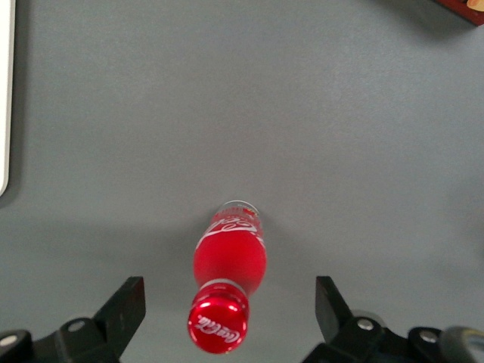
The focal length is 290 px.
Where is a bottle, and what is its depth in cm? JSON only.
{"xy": [229, 259], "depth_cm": 19.0}
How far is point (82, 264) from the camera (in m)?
0.317
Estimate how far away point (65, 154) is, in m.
0.304
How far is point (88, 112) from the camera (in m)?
0.300
